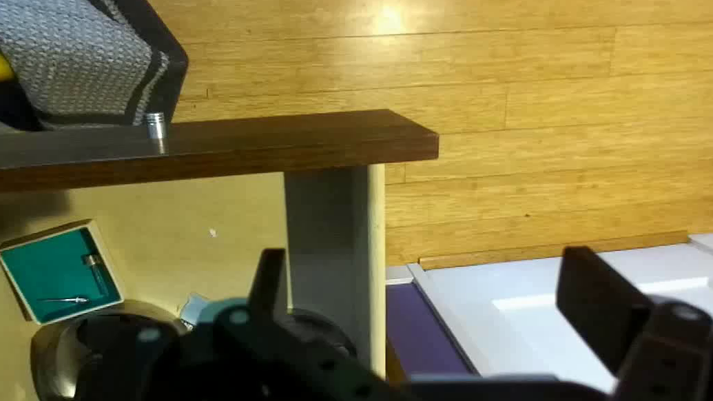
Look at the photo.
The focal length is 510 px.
Q: Which of the surface at <567, 14> or the green-lined box at <62, 273> is the shorter distance from the camera?
A: Closer: the green-lined box at <62, 273>
Q: Need depth of the surface at <33, 41> from the camera.
A: Its depth is about 1.19 m.
Q: what is distance of the surface at <402, 95> to the camera
A: About 1.58 m.
